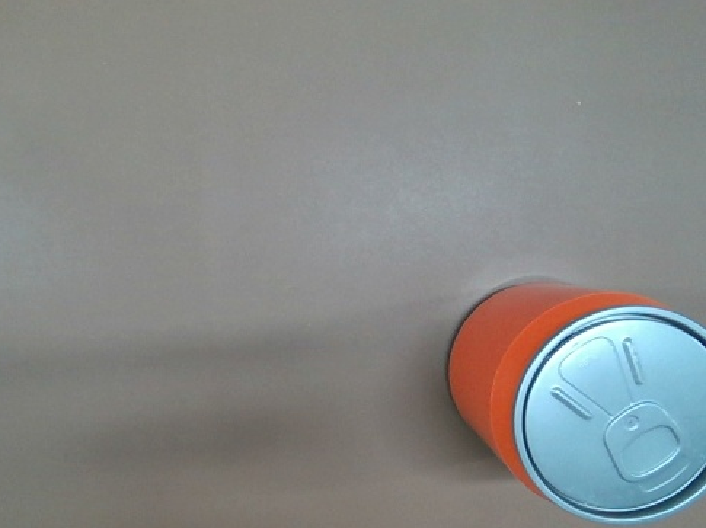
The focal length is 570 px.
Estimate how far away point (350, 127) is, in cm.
58.5
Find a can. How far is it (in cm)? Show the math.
Position in the image: (603, 396)
Edges: (544, 497), (645, 296)
Span in the image = sqrt((645 - 544)**2 + (497 - 296)**2) = 225 px
True span ~ 16.8 cm
Distance = focal length * true span / span in the image = 570 * 16.8 / 225 = 42.6 cm
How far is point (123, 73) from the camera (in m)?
0.587
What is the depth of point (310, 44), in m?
0.575
